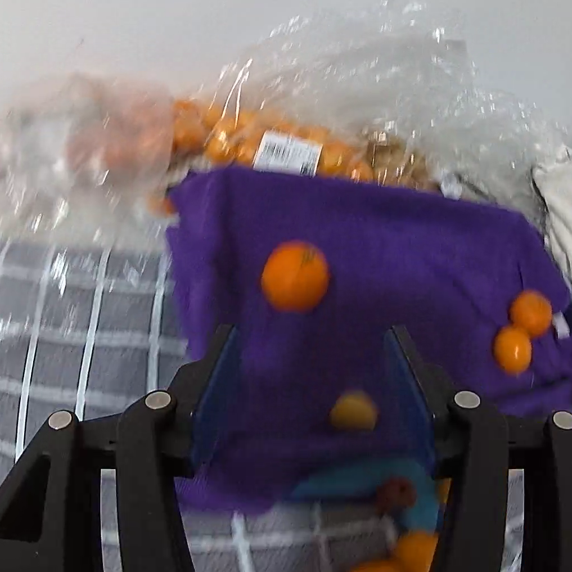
**Could you estimate how far the orange at (294, 275) is from the camera? Report lengths in cm.**
20.8 cm.

**Can the hand, opened 2 cm, get around the orange at (294, 275)?**
No.

**distance from camera to the big purple towel? Report lengths in cm.**
29.3 cm.

